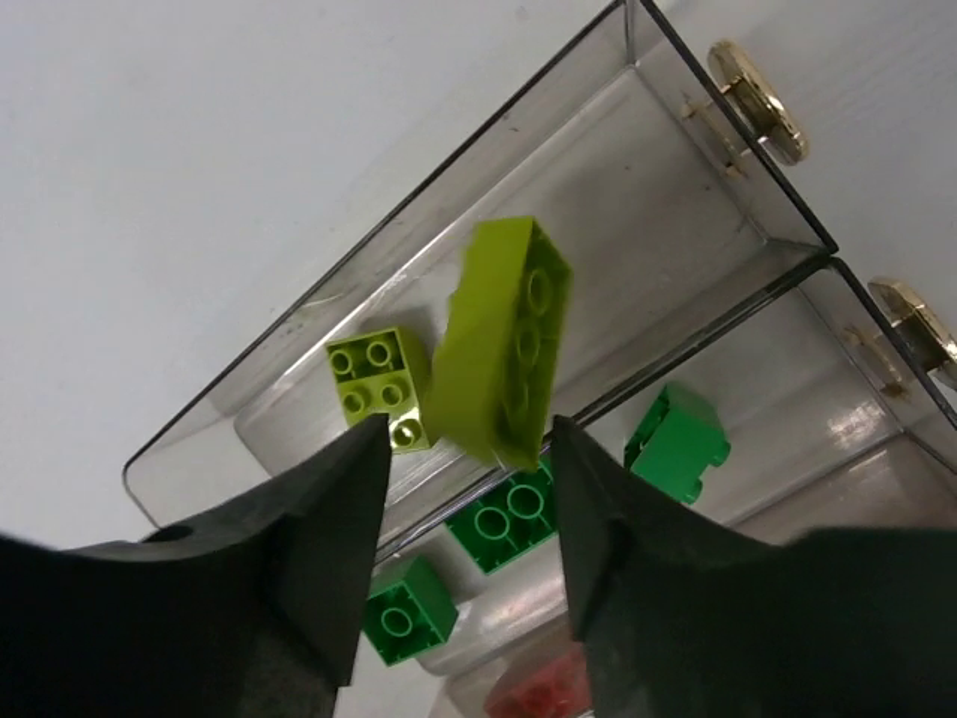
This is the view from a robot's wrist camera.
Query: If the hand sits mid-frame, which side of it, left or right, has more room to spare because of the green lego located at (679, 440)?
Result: left
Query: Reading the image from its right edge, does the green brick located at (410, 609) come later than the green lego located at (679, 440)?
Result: yes
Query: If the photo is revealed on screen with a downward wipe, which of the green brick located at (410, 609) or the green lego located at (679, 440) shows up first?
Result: the green lego
